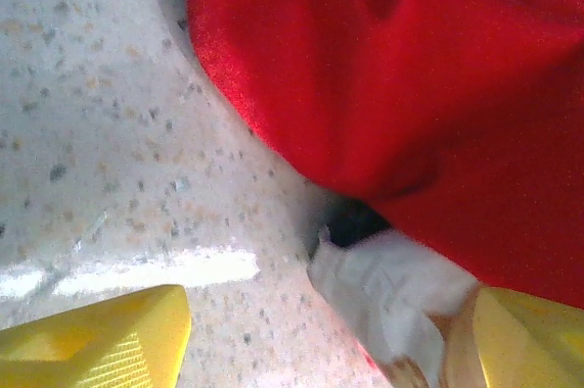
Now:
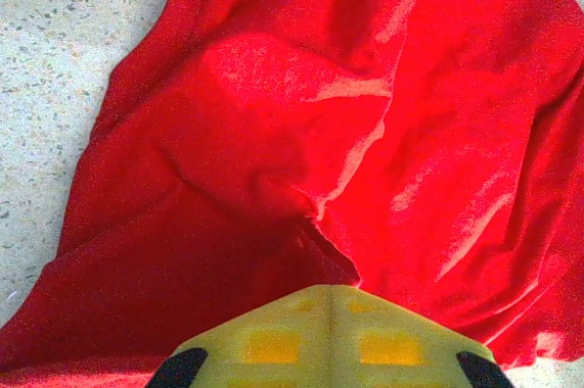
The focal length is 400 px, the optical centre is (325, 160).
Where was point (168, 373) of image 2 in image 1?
on the gripper
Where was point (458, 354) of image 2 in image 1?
on the gripper
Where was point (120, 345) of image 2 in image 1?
out of view
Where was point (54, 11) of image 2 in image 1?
out of view
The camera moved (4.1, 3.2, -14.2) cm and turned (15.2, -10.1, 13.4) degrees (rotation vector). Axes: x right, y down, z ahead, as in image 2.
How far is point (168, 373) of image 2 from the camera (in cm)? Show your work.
In image 1: it moves with the camera, so can't triangulate
Estimated depth ≈ 6.0 cm
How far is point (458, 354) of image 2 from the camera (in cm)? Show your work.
In image 1: it moves with the camera, so can't triangulate
Estimated depth ≈ 6.2 cm
